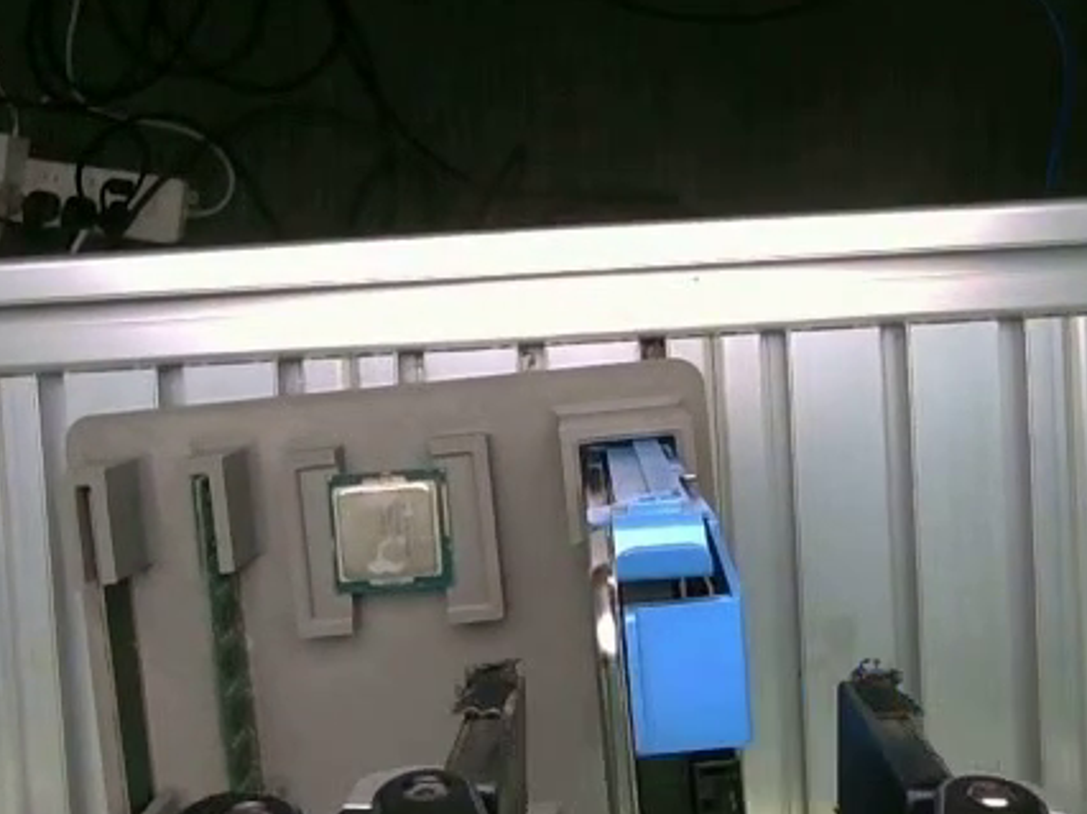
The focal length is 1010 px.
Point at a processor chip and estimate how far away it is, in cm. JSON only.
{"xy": [389, 532], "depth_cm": 31.1}
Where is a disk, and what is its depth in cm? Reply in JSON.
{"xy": [674, 646], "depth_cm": 17.4}
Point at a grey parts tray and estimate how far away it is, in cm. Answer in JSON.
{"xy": [549, 401], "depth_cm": 32.4}
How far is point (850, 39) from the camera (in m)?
1.14
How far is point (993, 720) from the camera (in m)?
0.34
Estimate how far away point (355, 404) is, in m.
0.32
